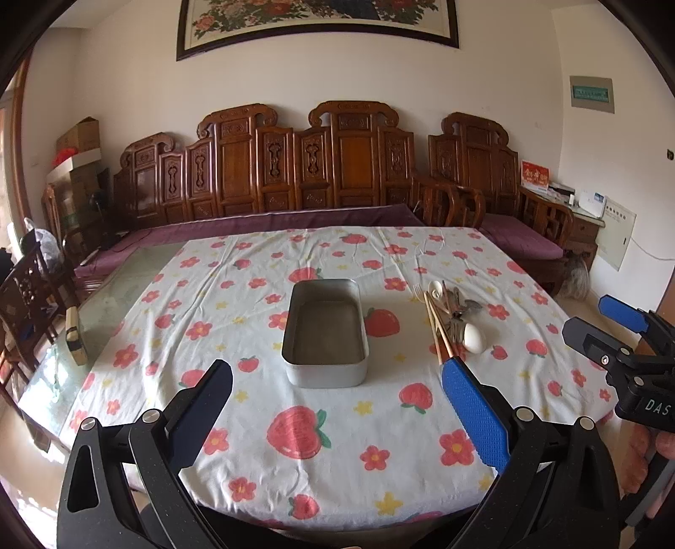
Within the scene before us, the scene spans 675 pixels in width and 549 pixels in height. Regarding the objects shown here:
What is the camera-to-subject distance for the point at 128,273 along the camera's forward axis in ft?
2.17

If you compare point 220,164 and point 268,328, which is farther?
point 220,164

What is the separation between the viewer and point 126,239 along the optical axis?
1234 millimetres

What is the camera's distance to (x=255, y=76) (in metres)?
1.11

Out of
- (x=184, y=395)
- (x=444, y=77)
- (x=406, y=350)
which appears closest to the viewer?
(x=184, y=395)

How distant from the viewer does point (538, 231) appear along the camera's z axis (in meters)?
1.21

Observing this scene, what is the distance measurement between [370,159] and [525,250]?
0.96 meters

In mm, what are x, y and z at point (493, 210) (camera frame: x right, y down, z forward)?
(1025, -507, 1430)

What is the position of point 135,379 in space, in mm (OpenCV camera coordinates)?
(-363, 164, 340)

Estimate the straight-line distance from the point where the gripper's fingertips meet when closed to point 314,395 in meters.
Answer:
0.25

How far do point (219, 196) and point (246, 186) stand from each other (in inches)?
7.09

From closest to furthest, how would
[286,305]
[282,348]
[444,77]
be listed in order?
[282,348], [286,305], [444,77]

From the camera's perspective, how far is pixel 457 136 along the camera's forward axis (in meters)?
1.29

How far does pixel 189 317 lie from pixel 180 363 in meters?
0.13

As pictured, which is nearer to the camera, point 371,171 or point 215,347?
point 215,347

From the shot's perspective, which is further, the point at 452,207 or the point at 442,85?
the point at 442,85

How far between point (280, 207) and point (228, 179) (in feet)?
1.22

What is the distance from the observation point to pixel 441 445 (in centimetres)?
27.0

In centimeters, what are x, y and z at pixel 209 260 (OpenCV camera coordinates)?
(-37.6, -8.0, 69.9)

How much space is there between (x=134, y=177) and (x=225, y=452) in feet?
6.27

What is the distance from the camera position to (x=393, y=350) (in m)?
0.42

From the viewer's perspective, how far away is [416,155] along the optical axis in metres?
1.39

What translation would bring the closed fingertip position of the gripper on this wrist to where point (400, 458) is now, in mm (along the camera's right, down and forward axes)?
(78, 175, 131)

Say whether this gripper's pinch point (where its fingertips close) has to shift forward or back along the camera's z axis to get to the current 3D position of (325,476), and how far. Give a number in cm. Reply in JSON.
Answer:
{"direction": "forward", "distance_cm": 11.5}

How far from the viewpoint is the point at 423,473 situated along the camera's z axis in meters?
0.24

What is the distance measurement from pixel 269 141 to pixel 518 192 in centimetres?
164.0

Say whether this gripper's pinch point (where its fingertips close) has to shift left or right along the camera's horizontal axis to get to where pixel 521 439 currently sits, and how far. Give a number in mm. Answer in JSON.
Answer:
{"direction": "right", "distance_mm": 55}
